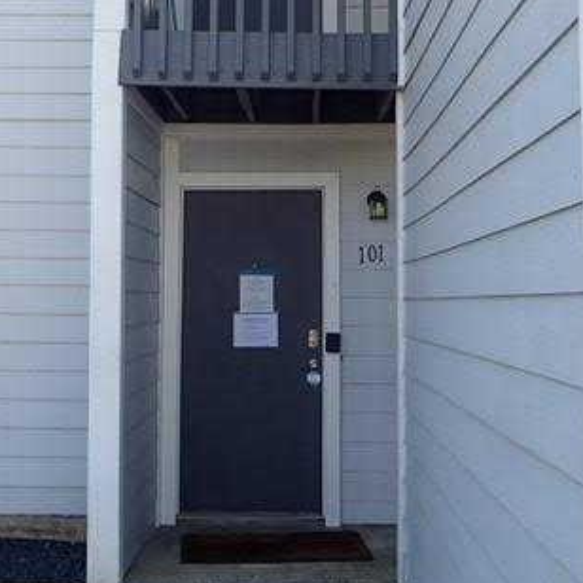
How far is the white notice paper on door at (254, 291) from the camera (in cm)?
473.4
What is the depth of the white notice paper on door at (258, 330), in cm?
470.7
